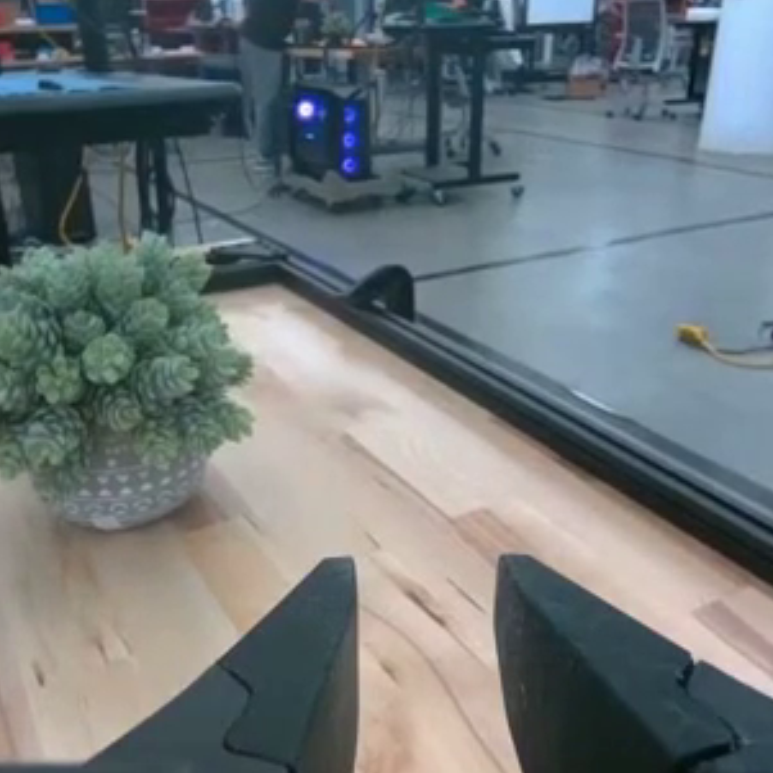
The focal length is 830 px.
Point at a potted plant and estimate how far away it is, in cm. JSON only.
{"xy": [83, 363], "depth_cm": 35.5}
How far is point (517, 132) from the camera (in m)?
5.643
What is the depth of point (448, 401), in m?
0.567
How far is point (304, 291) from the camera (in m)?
0.769
